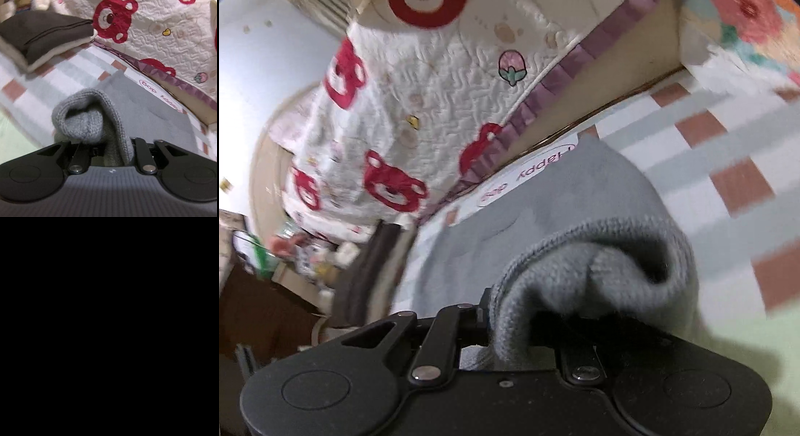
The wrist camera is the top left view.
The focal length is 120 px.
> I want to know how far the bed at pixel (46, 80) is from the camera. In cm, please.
33.5 cm
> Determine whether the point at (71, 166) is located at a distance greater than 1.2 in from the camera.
Yes
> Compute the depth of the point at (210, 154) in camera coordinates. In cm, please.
37.6 cm
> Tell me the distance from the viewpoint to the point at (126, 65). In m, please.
0.545 m
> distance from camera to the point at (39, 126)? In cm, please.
24.8 cm
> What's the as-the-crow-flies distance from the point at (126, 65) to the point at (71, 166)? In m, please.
0.544 m
